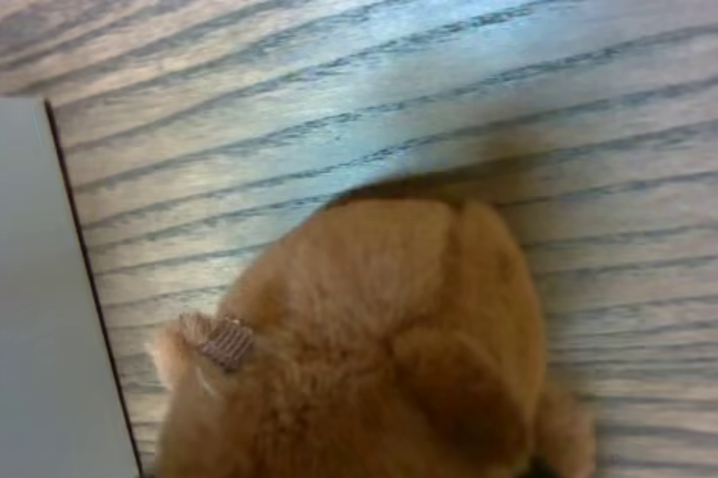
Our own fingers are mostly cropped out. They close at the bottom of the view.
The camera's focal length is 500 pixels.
Is the separation between the brown plush and the tool tip below 0.062 metres? Yes or no? yes
